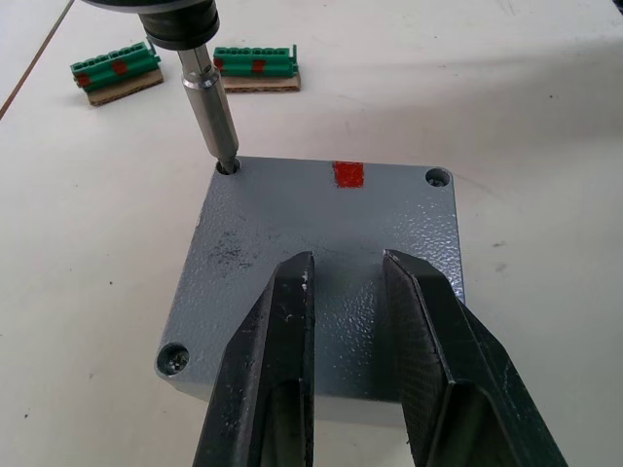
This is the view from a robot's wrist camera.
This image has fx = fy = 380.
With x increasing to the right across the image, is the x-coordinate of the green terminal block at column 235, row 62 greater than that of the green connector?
yes
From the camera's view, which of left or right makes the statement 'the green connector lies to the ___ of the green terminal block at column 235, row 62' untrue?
right
